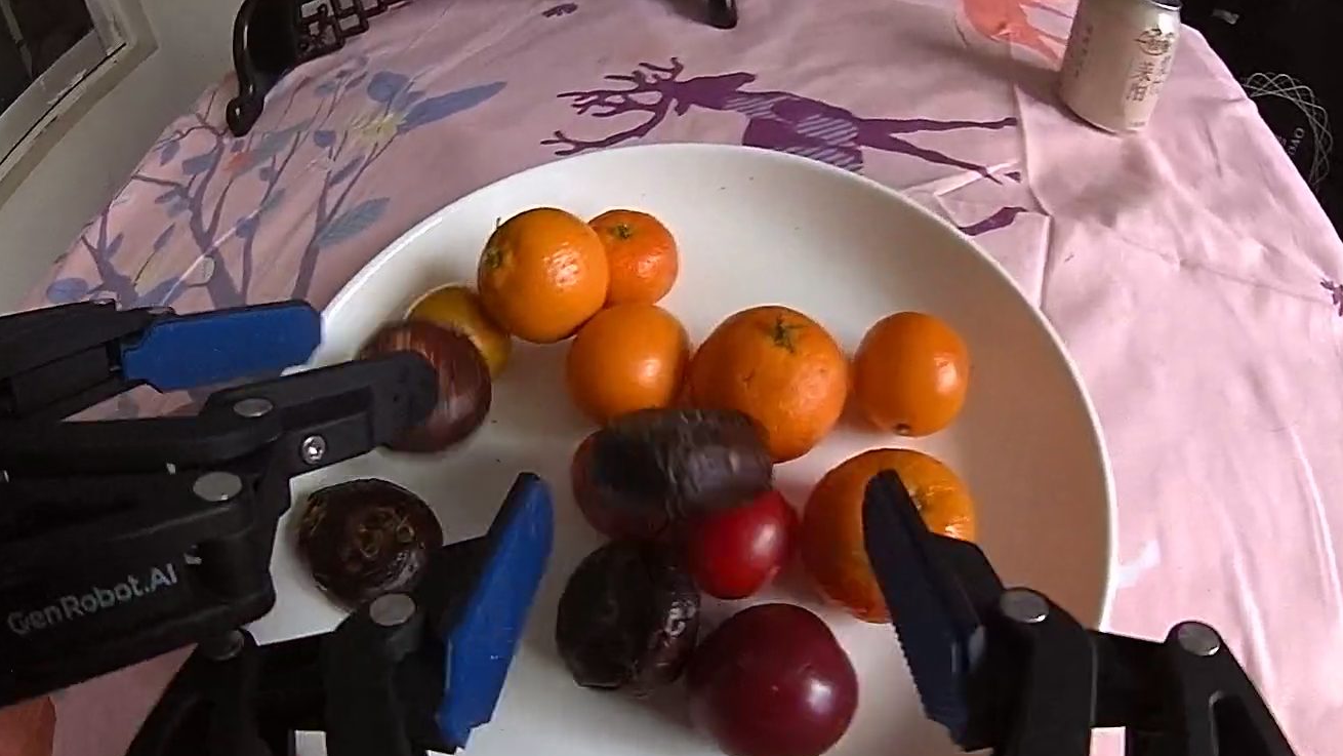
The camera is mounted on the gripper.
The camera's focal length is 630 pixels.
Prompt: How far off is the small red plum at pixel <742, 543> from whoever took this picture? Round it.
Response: Approximately 14 cm.

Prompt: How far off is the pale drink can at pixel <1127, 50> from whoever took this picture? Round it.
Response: Approximately 27 cm.

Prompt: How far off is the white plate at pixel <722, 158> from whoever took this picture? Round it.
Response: Approximately 24 cm.

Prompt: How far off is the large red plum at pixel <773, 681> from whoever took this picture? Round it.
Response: Approximately 12 cm.

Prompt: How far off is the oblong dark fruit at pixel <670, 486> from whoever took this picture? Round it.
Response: Approximately 13 cm.

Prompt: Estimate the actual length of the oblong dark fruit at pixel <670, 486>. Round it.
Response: Approximately 5 cm.

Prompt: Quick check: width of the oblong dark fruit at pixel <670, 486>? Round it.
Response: Approximately 3 cm.

